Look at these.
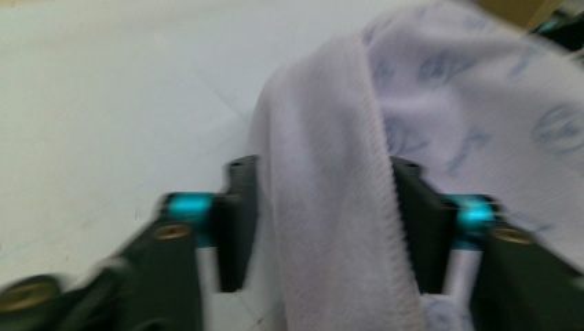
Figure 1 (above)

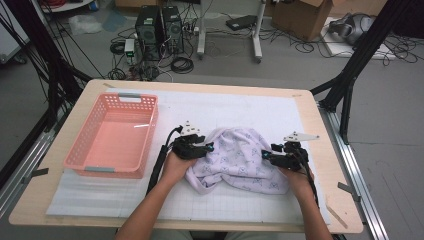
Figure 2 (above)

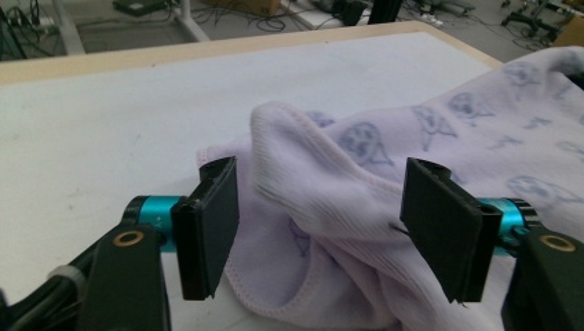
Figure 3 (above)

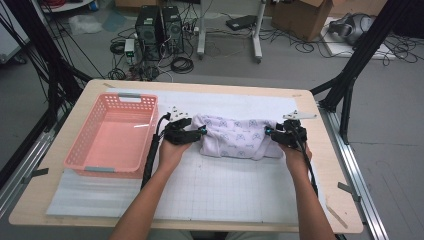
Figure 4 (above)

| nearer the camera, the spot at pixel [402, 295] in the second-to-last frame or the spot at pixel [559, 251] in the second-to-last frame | spot at pixel [559, 251] in the second-to-last frame |
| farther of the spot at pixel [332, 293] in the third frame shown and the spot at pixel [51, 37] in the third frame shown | spot at pixel [51, 37] in the third frame shown |
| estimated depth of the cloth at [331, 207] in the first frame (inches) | 3.6 |
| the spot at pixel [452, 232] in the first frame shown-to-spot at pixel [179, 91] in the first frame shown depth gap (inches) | 4.2 |
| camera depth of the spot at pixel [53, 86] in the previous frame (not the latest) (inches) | 8.9 |
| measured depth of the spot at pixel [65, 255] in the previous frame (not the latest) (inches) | 5.5 |
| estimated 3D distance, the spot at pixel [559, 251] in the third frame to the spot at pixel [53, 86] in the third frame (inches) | 11.8 |
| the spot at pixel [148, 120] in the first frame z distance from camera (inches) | 6.2 |
